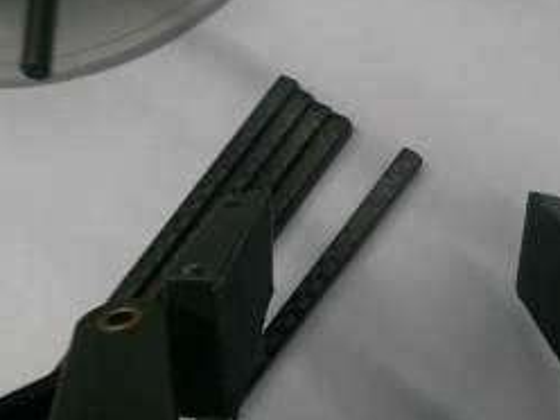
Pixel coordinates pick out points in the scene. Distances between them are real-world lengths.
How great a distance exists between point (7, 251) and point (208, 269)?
3.53 inches

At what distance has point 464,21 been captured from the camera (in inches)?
5.56

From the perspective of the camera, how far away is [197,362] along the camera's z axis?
0.230 ft

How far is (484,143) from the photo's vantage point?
12.5 centimetres

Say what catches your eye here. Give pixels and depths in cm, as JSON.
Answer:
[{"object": "single rod", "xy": [351, 235], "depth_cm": 11.9}]

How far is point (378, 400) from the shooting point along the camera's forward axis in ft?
0.35

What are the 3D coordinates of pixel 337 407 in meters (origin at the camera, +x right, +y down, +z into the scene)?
(0.013, 0.043, 0.107)

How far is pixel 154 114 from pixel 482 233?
0.10 metres

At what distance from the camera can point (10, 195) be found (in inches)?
5.67

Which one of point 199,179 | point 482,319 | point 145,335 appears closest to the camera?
point 145,335

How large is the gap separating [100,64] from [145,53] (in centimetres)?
1.3

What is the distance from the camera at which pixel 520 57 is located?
0.436ft

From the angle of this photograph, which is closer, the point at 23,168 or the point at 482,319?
the point at 482,319

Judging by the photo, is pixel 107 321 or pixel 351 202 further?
pixel 351 202

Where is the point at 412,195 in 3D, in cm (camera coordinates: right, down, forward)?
(3.4, -0.4, 12.3)

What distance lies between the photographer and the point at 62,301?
0.423 feet

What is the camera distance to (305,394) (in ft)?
0.36

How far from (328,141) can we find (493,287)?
0.06m
